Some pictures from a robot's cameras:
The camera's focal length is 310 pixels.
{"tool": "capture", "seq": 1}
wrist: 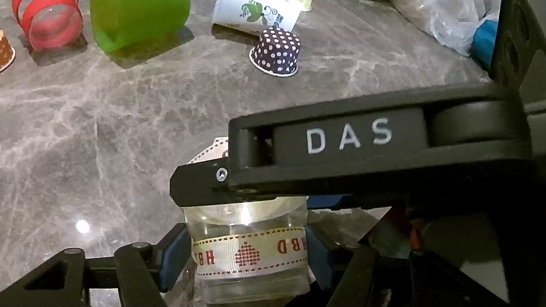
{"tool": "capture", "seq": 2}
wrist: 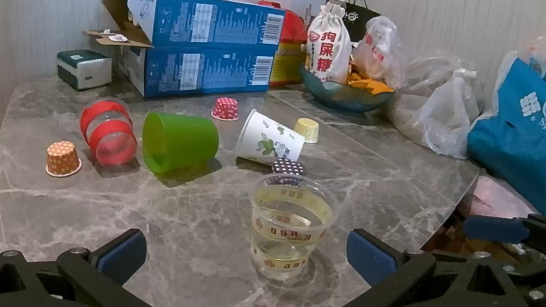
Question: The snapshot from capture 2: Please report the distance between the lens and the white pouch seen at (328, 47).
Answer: about 62.7 cm

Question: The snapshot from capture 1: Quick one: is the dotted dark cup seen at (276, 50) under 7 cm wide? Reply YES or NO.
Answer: YES

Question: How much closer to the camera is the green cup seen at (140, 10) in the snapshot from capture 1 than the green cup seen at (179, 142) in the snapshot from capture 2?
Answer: 12.2 cm

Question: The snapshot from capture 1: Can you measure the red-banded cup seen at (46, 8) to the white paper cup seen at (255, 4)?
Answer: about 19.3 cm

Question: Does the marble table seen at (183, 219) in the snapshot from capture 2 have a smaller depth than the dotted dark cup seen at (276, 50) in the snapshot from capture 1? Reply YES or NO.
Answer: NO

